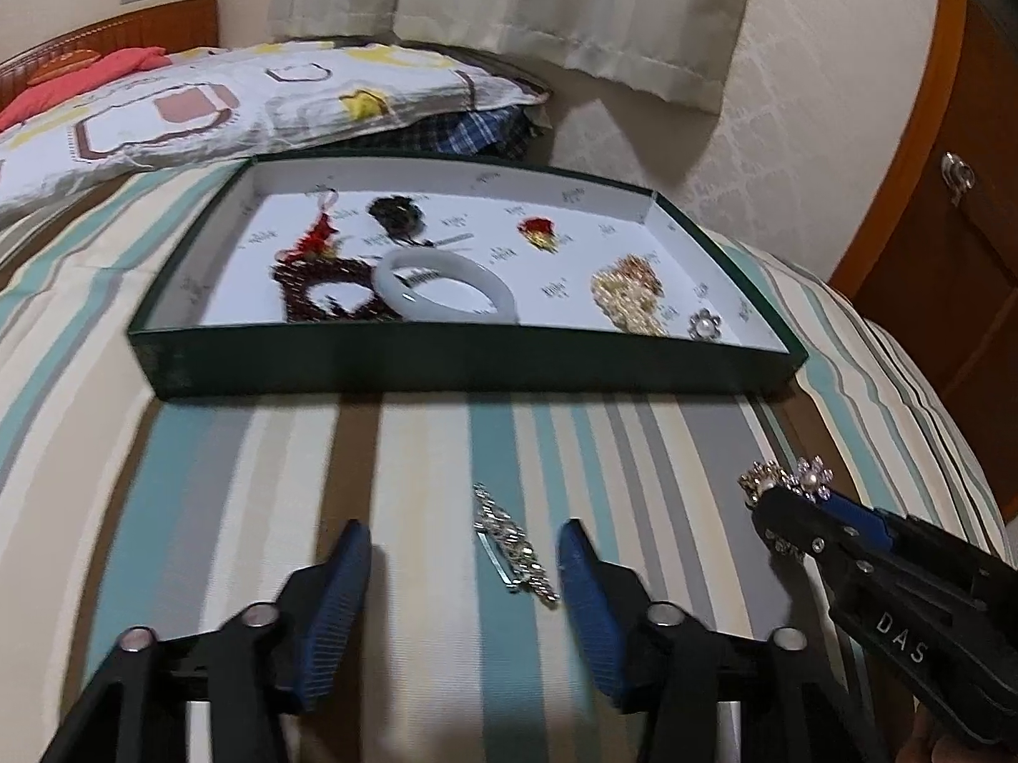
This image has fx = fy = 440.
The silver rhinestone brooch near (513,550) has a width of 1.4 centimeters.
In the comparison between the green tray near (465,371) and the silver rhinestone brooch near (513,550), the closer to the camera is the silver rhinestone brooch.
